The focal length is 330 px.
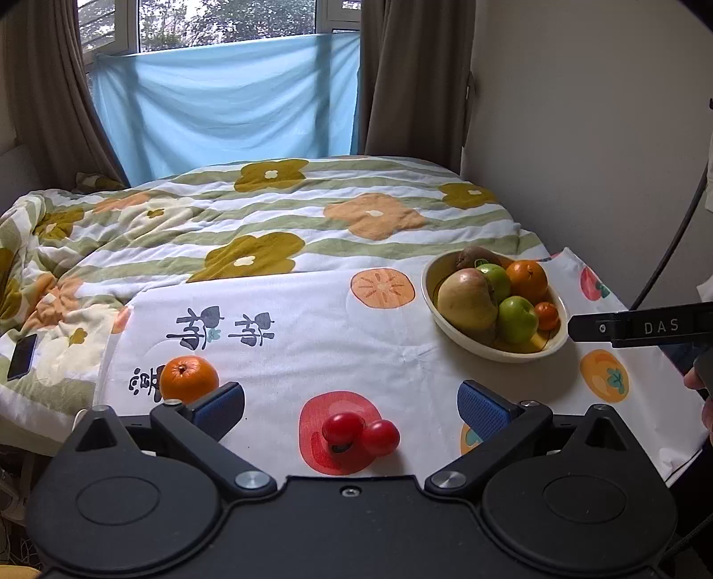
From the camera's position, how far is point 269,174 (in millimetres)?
1139

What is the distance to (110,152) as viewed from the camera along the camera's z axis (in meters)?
1.170

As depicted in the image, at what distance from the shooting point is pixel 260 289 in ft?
1.368

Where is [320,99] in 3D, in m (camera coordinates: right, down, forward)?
(-0.146, -1.010, 1.366)

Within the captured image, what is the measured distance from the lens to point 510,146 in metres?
1.109

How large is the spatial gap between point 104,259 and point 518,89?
155.5 cm

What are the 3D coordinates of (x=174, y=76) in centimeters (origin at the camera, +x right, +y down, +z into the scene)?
(-80.8, -106.7, 108.6)

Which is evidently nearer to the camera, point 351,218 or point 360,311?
point 360,311

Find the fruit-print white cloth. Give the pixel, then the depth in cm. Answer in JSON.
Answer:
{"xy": [312, 338], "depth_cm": 36.0}

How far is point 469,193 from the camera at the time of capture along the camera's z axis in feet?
3.574

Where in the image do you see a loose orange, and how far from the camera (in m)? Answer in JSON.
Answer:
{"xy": [189, 378], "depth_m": 0.263}

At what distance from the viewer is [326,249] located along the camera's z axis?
31.29 inches

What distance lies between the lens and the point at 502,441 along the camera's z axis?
0.244 feet

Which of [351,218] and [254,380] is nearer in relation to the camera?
[254,380]

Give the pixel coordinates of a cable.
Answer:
(669, 254)

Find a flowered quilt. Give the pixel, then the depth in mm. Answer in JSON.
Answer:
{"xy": [267, 213], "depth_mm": 934}

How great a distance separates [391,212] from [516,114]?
701 mm

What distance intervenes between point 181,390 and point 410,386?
216 mm

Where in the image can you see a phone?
(22,356)

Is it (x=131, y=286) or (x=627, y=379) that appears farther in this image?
(x=131, y=286)

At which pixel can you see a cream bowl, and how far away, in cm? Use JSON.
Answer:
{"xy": [452, 333], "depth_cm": 33.2}

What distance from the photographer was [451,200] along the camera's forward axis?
1062 mm

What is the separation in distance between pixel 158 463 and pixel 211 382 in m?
0.235
